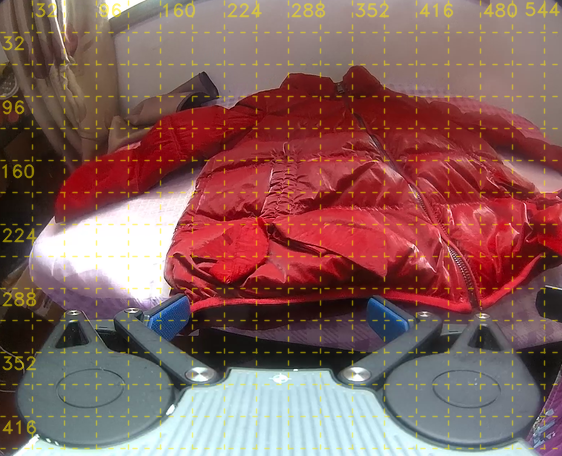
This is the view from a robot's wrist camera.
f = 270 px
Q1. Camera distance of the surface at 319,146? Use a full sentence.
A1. The estimated depth of the surface at 319,146 from the camera is 33.8 cm.

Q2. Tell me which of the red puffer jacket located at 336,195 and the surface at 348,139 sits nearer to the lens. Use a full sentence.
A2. In the depth comparison of the red puffer jacket located at 336,195 and the surface at 348,139, the closer one is the red puffer jacket located at 336,195.

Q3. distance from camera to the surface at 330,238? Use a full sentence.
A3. The estimated depth of the surface at 330,238 from the camera is 18.3 cm.

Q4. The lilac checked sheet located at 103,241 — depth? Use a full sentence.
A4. The distance from the camera to the lilac checked sheet located at 103,241 is 30.9 cm.

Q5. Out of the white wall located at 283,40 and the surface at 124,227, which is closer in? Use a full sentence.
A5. Between the white wall located at 283,40 and the surface at 124,227, the one more in the foreground is the surface at 124,227.

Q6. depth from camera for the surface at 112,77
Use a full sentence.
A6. The range from the camera to the surface at 112,77 is 62.9 cm.

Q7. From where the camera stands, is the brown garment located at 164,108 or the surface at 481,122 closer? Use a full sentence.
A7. The nearer to the camera, of the brown garment located at 164,108 and the surface at 481,122, is the surface at 481,122.

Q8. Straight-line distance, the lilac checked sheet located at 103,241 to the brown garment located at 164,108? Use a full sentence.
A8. The brown garment located at 164,108 lies at a distance from the lilac checked sheet located at 103,241 of about 44.3 cm.

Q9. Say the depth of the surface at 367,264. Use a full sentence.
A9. In camera coordinates, the surface at 367,264 has a depth of 15.8 cm.

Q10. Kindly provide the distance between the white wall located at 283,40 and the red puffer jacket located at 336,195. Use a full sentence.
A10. The red puffer jacket located at 336,195 lies at a distance from the white wall located at 283,40 of about 60.8 cm.

